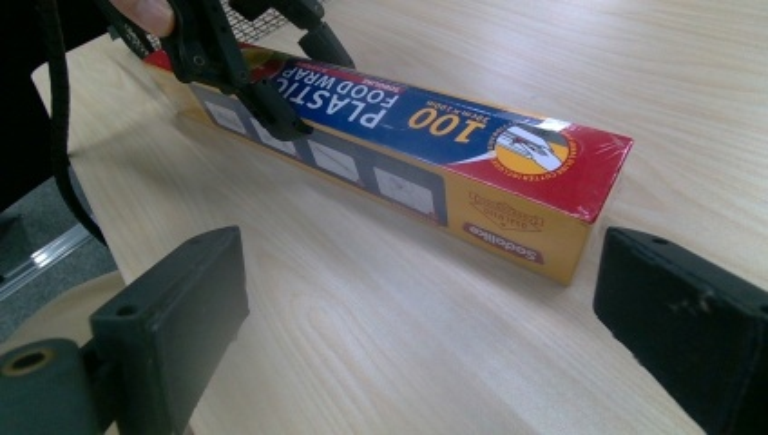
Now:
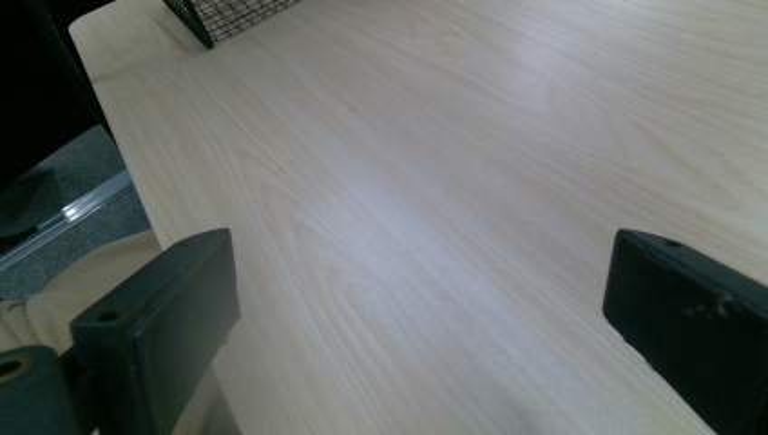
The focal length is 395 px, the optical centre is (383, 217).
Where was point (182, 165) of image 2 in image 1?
[147, 204]
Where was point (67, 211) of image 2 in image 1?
[37, 257]
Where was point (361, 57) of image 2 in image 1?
hidden
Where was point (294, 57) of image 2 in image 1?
hidden
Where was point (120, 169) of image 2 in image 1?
[92, 210]
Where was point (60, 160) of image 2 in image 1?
[28, 205]
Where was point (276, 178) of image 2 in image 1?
[239, 210]
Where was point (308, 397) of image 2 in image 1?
[274, 420]
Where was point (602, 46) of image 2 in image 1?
[538, 68]
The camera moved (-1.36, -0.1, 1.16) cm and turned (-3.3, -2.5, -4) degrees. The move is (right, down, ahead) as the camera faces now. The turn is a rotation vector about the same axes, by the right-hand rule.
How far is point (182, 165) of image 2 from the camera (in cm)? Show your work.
Same point in image 1: (147, 204)
Lens distortion: small
With the camera's turn undone = (147, 204) rotated by (3.3, 2.5, 4) degrees = (171, 166)
Shift in x = 171 - 182 = -11 px
Pixels from centre = 171 - 383 = -212 px
Depth = (focal length · move right - pixels from centre · move ahead) / shift = (395 · (-1.36) - (-212) · 1.16) / (-11) = (-537.2 - (-245.92)) / (-11) = -291.28 / (-11) = 26.5 cm
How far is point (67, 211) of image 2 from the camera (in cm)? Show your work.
Same point in image 1: (37, 257)
Lens distortion: small
With the camera's turn undone = (37, 257) rotated by (3.3, 2.5, 4) degrees = (66, 210)
Shift in x = 66 - 67 = -1 px, too small to triangulate
Depth ≈ 121.4 cm
